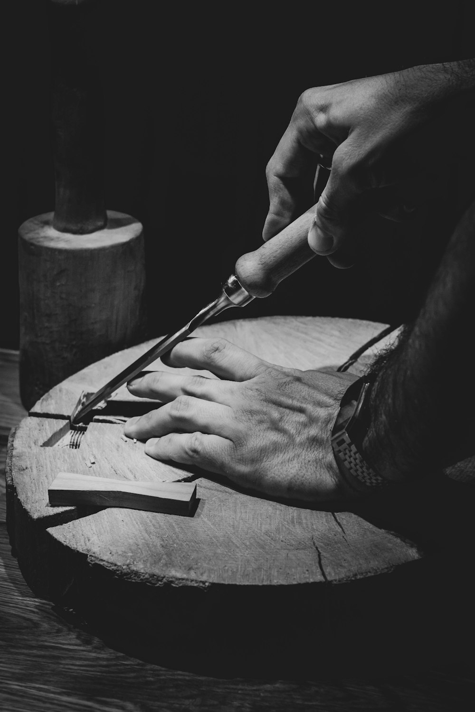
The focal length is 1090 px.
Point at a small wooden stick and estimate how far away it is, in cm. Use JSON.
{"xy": [122, 493], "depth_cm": 87.3}
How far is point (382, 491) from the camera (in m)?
0.886
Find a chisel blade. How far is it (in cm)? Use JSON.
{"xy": [165, 346], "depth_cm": 100.3}
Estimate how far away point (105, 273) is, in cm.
120.0
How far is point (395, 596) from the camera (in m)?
0.833
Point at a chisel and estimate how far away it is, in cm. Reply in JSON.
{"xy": [233, 293], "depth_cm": 94.9}
